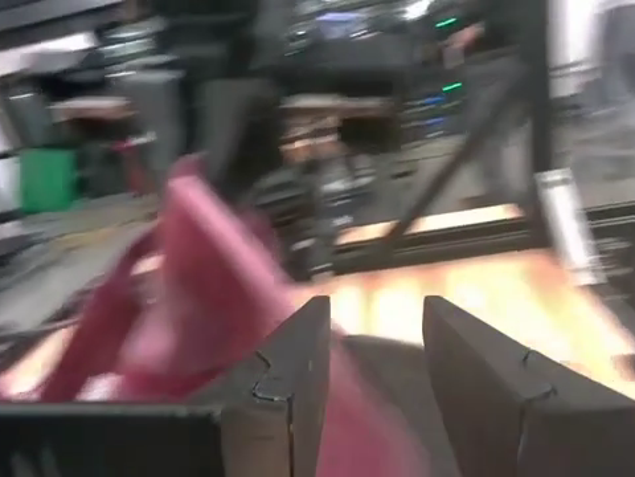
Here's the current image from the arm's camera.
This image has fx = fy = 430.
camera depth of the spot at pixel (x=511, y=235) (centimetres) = 58.6
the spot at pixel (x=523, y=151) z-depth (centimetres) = 52.9
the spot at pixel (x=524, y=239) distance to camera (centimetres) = 57.4
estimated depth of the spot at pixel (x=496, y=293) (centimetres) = 49.7
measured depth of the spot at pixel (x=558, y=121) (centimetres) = 50.1
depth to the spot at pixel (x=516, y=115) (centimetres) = 51.2
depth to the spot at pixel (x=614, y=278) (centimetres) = 55.6
